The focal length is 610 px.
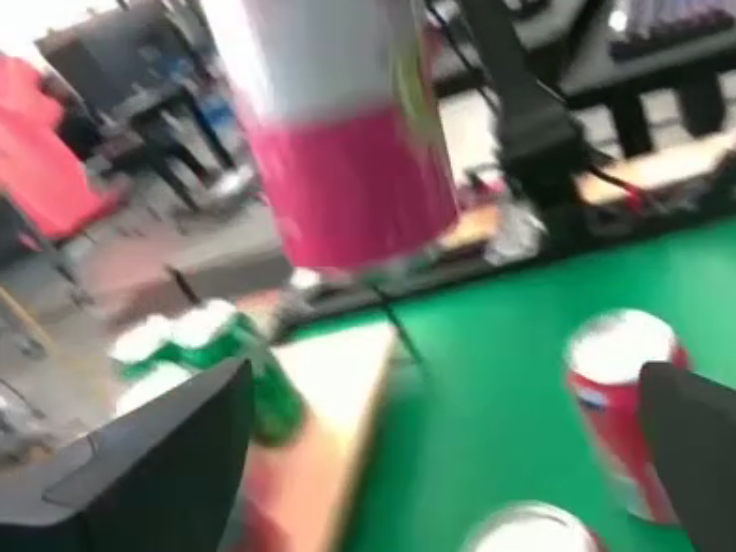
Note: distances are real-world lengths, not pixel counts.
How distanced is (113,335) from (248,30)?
144.77 inches

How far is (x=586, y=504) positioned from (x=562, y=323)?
19.3 centimetres

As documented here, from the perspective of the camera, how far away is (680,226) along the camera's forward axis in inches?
22.69

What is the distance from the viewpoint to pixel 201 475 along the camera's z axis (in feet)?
0.276

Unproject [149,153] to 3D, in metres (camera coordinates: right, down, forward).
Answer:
(-1.578, -0.890, 4.458)

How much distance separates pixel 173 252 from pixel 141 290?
1.348ft

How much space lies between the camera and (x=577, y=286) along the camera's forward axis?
1.919 ft

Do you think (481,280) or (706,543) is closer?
(706,543)

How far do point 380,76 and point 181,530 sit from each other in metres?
0.133

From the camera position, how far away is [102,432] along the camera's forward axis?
0.251 feet

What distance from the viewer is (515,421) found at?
1.581 ft

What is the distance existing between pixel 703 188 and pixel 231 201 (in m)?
4.087

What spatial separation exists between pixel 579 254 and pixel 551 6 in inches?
20.41

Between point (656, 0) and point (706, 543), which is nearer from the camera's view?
point (706, 543)

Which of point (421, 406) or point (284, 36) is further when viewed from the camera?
point (421, 406)

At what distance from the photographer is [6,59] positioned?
4.931m

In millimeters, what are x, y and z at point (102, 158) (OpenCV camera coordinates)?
(-2154, -954, 5015)

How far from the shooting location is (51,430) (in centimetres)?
289.0

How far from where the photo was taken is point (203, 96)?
435.9 cm

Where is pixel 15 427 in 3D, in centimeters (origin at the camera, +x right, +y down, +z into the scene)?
(-173.4, 74.6, 304.2)

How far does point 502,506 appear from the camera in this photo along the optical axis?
1.388ft

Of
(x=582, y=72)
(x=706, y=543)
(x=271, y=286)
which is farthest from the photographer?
(x=271, y=286)

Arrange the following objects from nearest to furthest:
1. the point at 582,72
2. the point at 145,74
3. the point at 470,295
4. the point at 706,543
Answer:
the point at 706,543 → the point at 470,295 → the point at 582,72 → the point at 145,74
